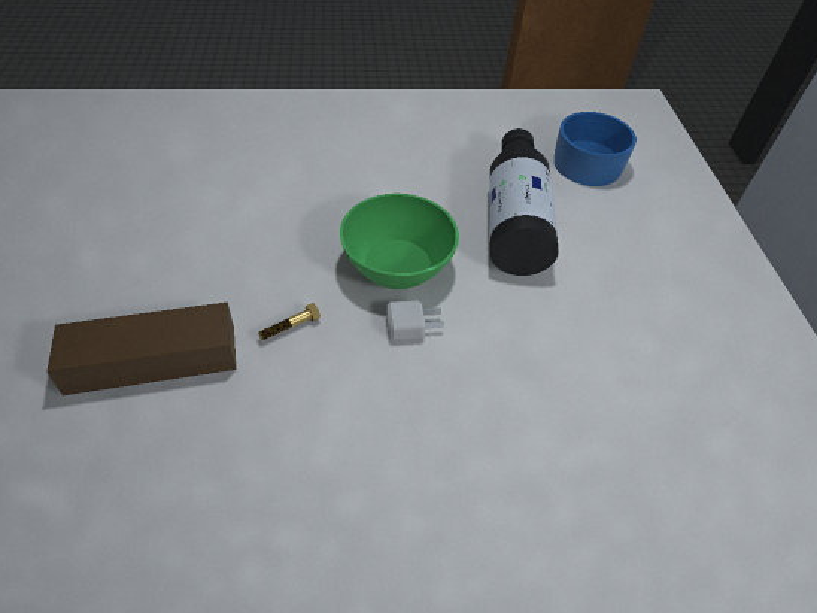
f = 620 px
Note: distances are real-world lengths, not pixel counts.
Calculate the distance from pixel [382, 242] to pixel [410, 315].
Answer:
94 mm.
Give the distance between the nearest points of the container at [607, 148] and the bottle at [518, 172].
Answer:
25 mm.
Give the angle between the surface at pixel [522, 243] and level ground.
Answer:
90 degrees.
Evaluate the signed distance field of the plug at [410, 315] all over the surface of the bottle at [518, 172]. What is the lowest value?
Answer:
64 mm.
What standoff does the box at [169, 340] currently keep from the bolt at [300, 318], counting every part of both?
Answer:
17 mm.
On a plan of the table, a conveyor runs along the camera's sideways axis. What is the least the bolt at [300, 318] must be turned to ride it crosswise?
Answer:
52 degrees.
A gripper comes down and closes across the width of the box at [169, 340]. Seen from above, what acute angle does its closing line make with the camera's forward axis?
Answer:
13 degrees.
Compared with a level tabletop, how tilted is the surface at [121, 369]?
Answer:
89 degrees.
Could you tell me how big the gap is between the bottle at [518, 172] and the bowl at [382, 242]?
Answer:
27 mm.
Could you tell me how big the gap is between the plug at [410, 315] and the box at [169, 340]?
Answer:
112 mm.
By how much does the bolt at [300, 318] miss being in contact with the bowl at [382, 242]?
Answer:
42 mm.
